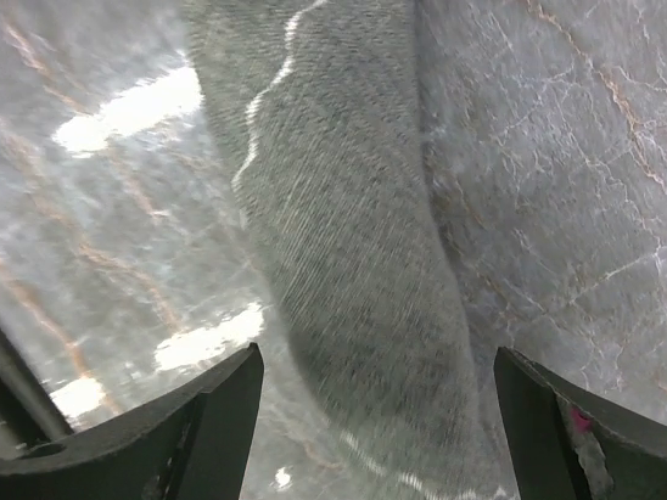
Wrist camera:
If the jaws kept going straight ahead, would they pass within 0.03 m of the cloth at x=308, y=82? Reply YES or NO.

NO

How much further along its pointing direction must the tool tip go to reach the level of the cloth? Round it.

Roughly 0.05 m

